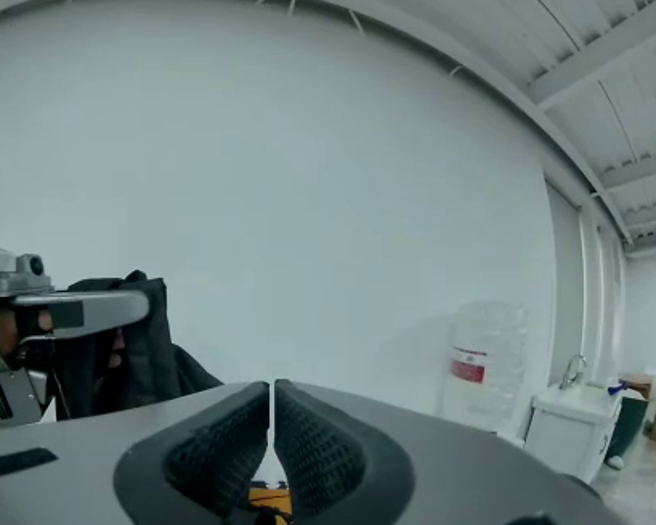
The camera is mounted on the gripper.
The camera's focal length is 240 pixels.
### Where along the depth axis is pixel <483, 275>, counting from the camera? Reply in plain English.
Pixel <483, 275> appears at a camera distance of 115.8 cm.

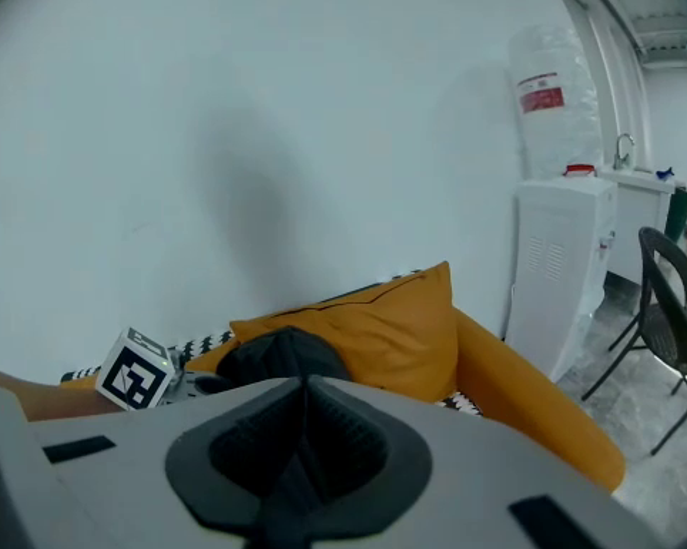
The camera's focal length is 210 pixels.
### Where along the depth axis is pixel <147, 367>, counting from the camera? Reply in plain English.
Pixel <147, 367> appears at a camera distance of 14.3 cm.

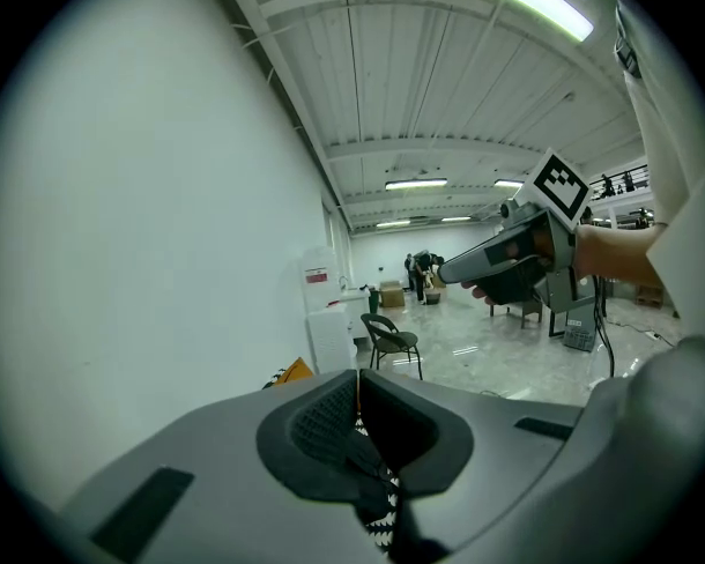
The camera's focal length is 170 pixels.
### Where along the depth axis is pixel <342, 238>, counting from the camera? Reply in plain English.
Pixel <342, 238> appears at a camera distance of 463.2 cm.

